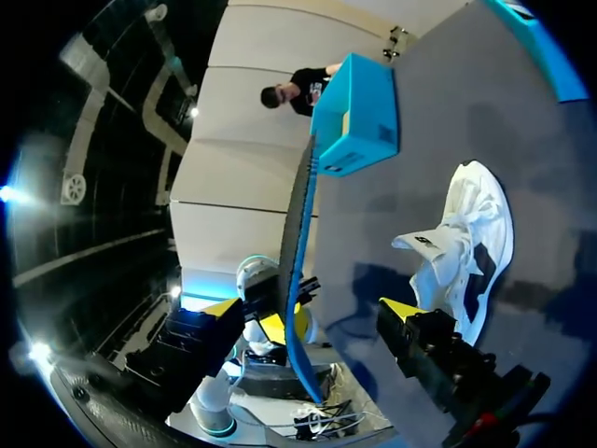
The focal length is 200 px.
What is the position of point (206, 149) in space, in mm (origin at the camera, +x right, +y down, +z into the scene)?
(-997, -762, 1572)

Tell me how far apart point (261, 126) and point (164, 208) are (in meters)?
4.789

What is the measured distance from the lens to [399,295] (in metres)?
0.379

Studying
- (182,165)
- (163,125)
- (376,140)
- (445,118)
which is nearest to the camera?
(445,118)

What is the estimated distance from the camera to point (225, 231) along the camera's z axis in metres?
1.647

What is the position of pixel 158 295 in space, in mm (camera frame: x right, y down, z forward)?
(-4617, 1980, 4346)

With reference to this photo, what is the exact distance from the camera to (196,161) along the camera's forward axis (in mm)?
1518

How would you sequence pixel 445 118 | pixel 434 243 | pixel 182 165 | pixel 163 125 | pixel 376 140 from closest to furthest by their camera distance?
pixel 434 243, pixel 445 118, pixel 376 140, pixel 182 165, pixel 163 125

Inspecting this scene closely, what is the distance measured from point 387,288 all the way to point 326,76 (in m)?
1.661

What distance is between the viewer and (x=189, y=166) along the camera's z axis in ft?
4.889

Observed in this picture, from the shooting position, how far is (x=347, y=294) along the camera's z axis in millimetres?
613

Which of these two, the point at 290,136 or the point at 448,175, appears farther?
the point at 290,136

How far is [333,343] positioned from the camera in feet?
2.132

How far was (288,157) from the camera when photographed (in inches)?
70.03

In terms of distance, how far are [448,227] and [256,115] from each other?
1906 mm

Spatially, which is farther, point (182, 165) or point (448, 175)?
point (182, 165)

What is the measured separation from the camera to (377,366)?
0.387 meters

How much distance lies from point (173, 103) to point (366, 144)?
19.566 ft

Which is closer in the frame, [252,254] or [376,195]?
[376,195]

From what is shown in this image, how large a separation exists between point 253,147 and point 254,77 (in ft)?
2.455

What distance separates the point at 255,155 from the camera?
1.691 metres

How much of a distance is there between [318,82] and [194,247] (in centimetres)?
188.8

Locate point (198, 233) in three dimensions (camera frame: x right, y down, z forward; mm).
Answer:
(-1045, 37, 1603)
